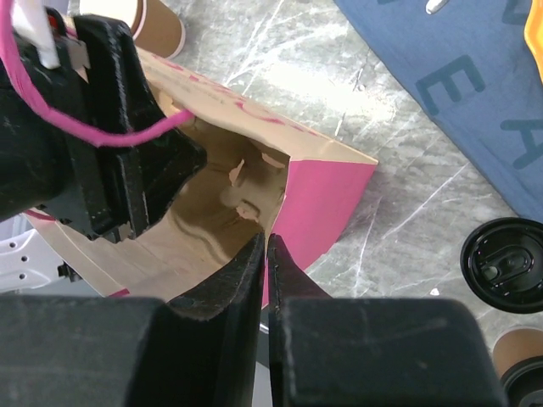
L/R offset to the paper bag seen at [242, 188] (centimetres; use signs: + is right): -2.3
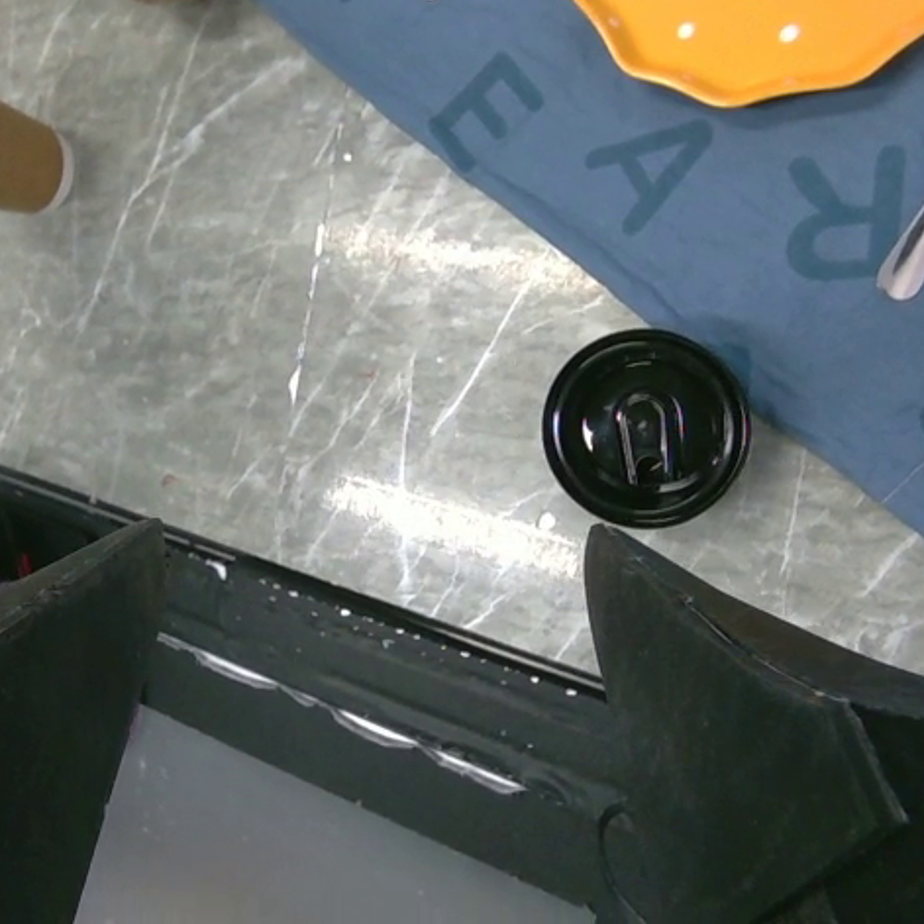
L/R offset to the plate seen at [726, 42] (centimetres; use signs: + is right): 15.5
